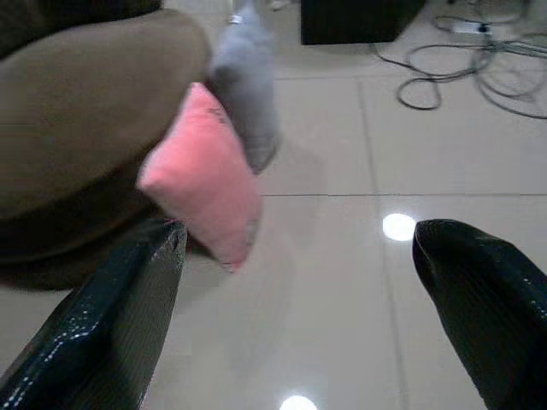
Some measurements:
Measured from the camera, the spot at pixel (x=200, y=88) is 28.8 inches away.
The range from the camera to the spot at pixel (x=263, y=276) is 33.6 inches.
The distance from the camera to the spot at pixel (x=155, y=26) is 34.4 inches.
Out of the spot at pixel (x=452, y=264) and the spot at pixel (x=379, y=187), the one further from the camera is the spot at pixel (x=379, y=187).
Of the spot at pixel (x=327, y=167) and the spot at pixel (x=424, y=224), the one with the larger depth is the spot at pixel (x=327, y=167).
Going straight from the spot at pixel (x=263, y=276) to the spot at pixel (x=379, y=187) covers 16.0 inches.
